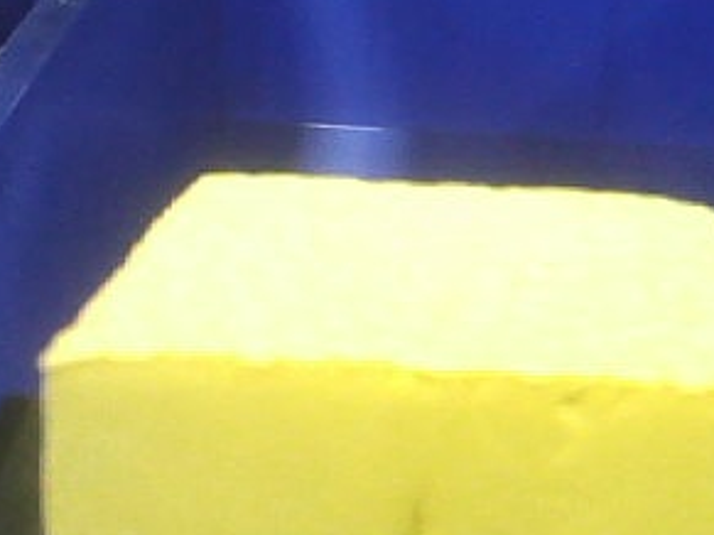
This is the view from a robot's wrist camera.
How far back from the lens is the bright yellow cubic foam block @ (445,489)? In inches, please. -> ~3.0in
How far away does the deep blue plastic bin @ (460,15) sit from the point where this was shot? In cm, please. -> ~66.1cm
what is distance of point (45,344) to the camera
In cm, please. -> ~43.0cm
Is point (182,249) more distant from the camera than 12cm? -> no
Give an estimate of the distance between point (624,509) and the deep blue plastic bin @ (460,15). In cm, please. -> ~60.5cm
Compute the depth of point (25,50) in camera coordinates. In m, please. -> ~0.424m
